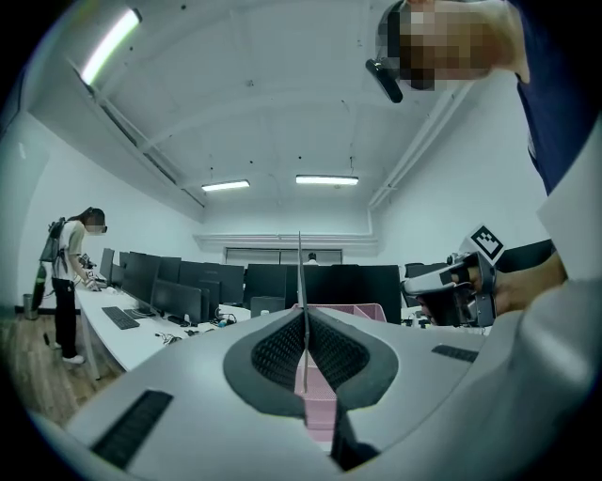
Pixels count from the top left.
<question>Camera distance of the spot at pixel <313, 192>?</question>
<answer>Around 3.67 metres.</answer>
<question>For the log: distance between the spot at pixel <260, 237> and the spot at pixel <221, 173>?</question>
<answer>Around 1.82 metres.</answer>
<question>Would you say the spot at pixel <337, 248> lies more than 3 metres from where the camera is?</question>
<answer>Yep.</answer>
<question>By how much does the camera's distance to the spot at pixel <260, 224> exceed its distance to the spot at pixel <221, 173>?</question>
<answer>Around 0.81 metres.</answer>
<question>Work out how far the spot at pixel <284, 180> is from the camera's viewpoint.</question>
<answer>Around 3.20 metres.</answer>
<question>depth from camera for the spot at pixel <219, 233></question>
<answer>Around 3.43 metres.</answer>
